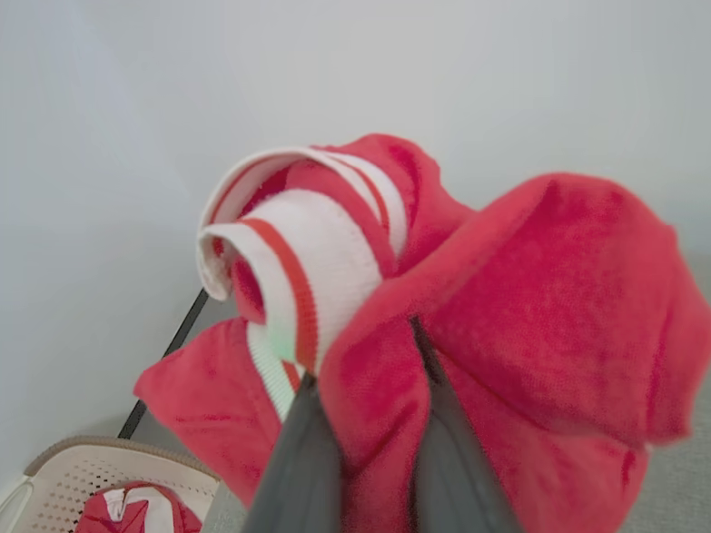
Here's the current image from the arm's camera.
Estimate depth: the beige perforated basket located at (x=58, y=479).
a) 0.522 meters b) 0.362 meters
a)
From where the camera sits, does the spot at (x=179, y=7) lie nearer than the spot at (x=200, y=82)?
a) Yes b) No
a)
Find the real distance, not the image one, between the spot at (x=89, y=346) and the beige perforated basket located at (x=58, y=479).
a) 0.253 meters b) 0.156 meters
b)
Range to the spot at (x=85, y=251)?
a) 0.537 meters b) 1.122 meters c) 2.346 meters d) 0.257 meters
a)
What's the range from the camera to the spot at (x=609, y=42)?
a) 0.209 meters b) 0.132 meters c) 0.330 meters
c)
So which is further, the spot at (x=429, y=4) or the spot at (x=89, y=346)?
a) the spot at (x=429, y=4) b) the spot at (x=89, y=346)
b)
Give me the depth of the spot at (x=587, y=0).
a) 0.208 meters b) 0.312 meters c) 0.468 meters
b)
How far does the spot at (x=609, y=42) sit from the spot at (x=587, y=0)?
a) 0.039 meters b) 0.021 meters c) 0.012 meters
a)
